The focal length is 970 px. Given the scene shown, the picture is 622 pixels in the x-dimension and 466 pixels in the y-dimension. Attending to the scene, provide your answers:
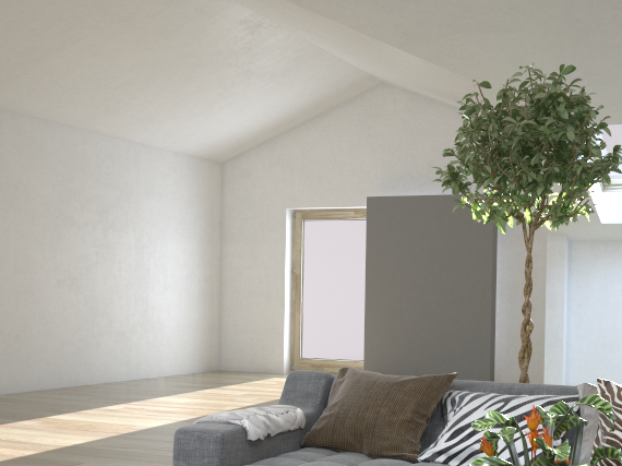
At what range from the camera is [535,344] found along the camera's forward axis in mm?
11075

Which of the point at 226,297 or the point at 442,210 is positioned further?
the point at 226,297

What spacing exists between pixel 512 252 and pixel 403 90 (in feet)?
8.07

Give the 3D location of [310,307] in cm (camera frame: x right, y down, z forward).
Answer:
(0, 98, 1271)

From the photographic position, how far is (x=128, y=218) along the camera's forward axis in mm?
11443

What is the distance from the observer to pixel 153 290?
38.8 ft

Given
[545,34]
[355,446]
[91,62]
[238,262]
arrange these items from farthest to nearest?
[238,262], [91,62], [545,34], [355,446]

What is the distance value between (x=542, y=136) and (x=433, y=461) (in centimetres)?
136

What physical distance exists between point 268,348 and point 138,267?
216 cm

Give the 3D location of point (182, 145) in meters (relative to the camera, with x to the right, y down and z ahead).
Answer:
(-1.55, -1.05, 12.17)

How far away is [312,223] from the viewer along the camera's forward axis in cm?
1278

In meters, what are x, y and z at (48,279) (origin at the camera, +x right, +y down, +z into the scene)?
(-2.69, 0.50, 10.27)

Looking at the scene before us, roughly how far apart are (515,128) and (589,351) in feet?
21.9

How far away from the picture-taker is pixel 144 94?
10453 millimetres

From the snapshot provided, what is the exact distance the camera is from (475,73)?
771 cm

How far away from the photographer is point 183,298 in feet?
40.6

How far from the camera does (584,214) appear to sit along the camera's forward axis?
13.3 ft

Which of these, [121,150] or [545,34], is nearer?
[545,34]

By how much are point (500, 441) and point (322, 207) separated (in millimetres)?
9220

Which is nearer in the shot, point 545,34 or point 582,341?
point 545,34

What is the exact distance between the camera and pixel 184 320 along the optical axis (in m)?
12.4

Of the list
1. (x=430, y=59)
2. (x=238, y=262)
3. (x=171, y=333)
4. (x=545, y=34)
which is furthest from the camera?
(x=238, y=262)

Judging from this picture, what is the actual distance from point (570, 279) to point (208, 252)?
4.95 metres
